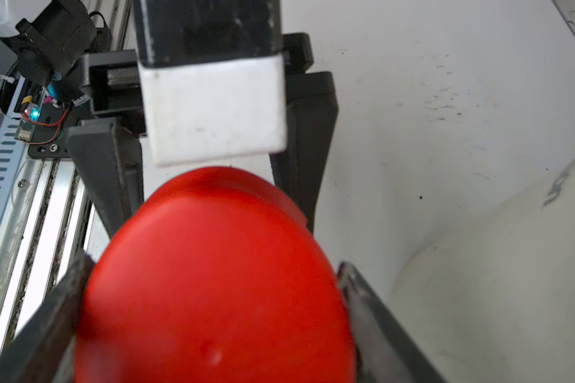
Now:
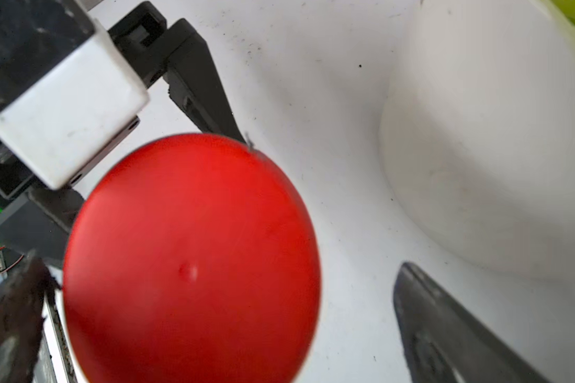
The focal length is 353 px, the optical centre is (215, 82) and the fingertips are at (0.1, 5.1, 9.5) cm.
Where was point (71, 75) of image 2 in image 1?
[235, 78]
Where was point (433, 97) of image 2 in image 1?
[500, 293]
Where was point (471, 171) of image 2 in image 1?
out of view
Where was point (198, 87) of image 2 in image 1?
[304, 144]
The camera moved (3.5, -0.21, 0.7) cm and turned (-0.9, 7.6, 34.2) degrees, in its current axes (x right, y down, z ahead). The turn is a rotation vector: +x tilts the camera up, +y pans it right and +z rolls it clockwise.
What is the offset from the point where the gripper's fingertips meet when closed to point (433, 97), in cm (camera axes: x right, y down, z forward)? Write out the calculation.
Match in image 1: (500, 293)
Lens distortion: small, but non-square pixels can throw off triangulation
Depth by eye ~ 21.2 cm
Right of the camera = (x - centre x) * depth / focal length = (433 - 215) * 21.2 / 353 = 13.1 cm
Down from the camera = (y - centre y) * depth / focal length = (97 - 82) * 21.2 / 353 = 0.9 cm
From the fingertips = (right, down, depth) - fingertips = (13.1, 0.9, 21.2) - (0.1, 5.1, 9.5) = (13.0, -4.2, 11.7) cm
Between the fingers? no
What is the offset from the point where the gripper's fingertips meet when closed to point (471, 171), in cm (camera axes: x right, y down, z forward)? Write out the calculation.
Match in image 1: out of view, so can't triangulate
Depth by eye ~ 20.9 cm
Right of the camera ~ 15.2 cm
Down from the camera ~ 5.0 cm
From the fingertips = (right, down, depth) - fingertips = (15.2, 5.0, 20.9) - (0.1, 5.1, 9.5) = (15.1, -0.1, 11.4) cm
Between the fingers? no
